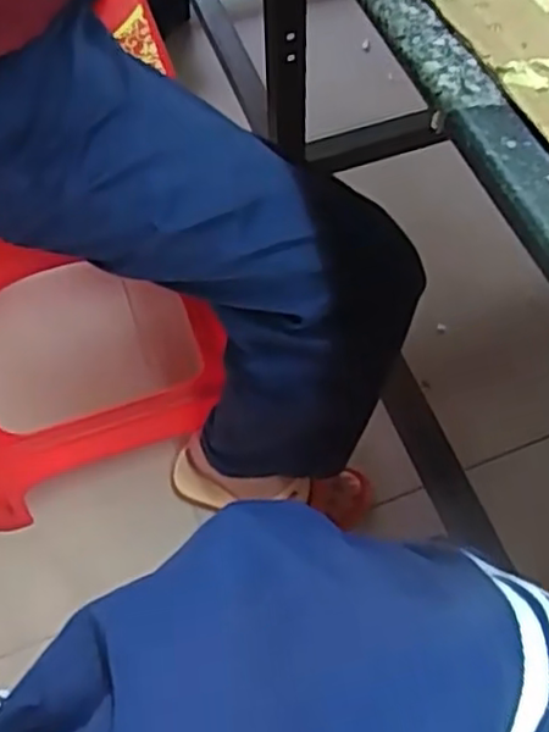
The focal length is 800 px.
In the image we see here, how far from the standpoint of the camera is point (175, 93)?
0.606m

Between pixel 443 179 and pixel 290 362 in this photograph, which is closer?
pixel 290 362

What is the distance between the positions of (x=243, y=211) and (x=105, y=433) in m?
0.433

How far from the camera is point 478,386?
1.092m

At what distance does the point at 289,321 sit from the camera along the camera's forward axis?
0.589 meters

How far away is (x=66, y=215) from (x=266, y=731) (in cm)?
38.2

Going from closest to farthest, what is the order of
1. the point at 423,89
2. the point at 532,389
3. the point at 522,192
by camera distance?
the point at 522,192
the point at 423,89
the point at 532,389

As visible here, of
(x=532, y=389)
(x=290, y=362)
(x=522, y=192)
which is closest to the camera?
(x=522, y=192)

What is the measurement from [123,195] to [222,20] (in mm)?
1065

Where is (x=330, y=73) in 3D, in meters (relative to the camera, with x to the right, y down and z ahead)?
(0.104, -0.554, 1.455)

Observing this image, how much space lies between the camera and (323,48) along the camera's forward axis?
1.447 m

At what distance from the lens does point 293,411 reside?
685 millimetres

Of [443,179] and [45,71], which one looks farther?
[443,179]

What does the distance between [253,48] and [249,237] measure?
3.963 ft

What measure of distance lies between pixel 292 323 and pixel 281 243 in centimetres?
6.7

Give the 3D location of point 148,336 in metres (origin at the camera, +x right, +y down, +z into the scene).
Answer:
(-0.172, -0.043, 1.106)

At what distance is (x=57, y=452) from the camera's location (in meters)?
0.908

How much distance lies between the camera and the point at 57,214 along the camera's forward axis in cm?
53.9

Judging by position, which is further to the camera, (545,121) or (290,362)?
(290,362)

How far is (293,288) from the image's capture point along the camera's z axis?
570mm

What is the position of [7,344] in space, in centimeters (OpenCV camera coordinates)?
(-38.0, -3.4, 116.3)

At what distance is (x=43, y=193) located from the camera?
1.729 ft

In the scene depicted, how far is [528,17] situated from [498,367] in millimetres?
792
